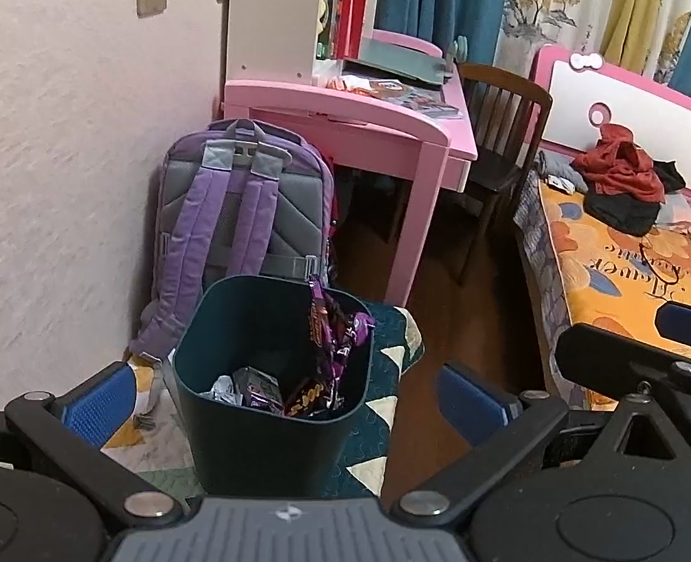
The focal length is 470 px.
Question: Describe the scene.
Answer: A robot gripper is near a dark bin holding shiny wrappers in a bedroom. Behind it are a purple and grey backpack, a pink desk and a brown wooden chair. On the right is a bed with an orange floral cover and some clothes on it.

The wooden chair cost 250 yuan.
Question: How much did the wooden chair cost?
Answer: 250 yuan

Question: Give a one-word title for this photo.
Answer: Bedroom

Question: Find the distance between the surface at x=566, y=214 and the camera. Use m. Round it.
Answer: 1.5m

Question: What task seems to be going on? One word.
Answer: Tidying

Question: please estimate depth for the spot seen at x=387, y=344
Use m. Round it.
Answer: 1.0m

